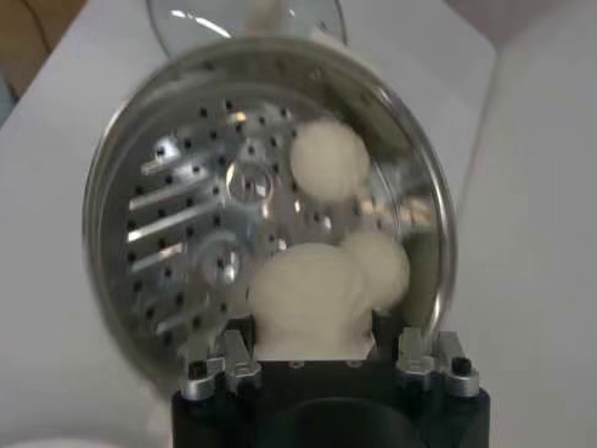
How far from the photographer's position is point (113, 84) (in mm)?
470

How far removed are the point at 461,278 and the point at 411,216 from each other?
0.274 m

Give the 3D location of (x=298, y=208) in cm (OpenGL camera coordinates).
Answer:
(0.0, 1.4, -37.3)

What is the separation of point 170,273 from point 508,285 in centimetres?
44.0

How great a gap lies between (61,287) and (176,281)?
0.178 meters

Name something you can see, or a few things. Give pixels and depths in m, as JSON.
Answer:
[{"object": "perforated floor", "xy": [186, 244], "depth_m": 0.329}]

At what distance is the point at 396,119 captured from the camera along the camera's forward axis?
1.178ft

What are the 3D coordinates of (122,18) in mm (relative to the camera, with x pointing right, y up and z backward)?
(-215, 249, -487)

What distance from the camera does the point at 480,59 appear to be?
0.738 meters

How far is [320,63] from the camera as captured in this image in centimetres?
34.0

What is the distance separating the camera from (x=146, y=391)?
0.431 metres

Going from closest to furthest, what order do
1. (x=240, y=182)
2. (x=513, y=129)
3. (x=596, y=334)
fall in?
(x=240, y=182)
(x=596, y=334)
(x=513, y=129)

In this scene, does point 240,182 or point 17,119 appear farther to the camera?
point 17,119

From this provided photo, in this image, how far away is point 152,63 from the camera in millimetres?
493

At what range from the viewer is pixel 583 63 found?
59.1 cm

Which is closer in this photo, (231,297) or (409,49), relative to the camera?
(231,297)

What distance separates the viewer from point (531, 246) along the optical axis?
528mm

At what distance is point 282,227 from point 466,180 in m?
0.438
